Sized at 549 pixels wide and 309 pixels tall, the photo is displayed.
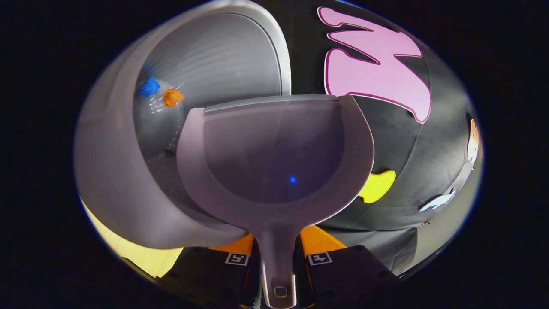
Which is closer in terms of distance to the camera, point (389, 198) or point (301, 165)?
point (301, 165)

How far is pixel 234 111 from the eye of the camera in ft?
0.568

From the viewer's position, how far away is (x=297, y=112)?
0.560 ft

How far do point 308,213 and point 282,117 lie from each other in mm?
136

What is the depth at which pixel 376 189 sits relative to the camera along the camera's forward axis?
364 mm

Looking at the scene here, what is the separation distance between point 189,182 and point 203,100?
8.42 inches

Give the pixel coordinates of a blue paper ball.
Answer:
(149, 87)

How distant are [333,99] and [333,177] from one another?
121 mm

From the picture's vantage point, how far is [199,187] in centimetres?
13.5

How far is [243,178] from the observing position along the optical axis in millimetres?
171

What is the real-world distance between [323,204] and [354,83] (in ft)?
0.968

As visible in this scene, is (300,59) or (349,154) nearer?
(349,154)

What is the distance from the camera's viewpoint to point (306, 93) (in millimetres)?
288

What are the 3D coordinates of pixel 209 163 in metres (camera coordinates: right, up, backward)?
(-0.089, -0.009, -0.173)

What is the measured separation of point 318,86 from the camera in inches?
10.58

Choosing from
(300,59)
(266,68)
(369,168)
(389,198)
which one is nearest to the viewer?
(369,168)

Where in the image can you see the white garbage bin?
[128,171]

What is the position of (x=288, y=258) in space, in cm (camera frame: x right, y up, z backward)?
(1.0, -9.1, -8.1)

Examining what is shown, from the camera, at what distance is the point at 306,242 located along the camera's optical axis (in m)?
0.090

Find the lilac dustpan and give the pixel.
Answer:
[274, 159]
